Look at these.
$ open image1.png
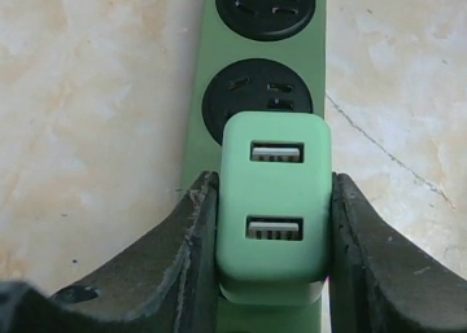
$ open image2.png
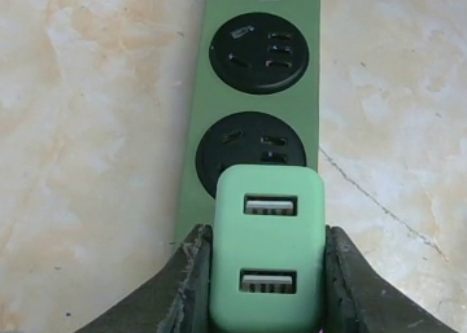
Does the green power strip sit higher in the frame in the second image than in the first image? no
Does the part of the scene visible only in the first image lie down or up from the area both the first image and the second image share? down
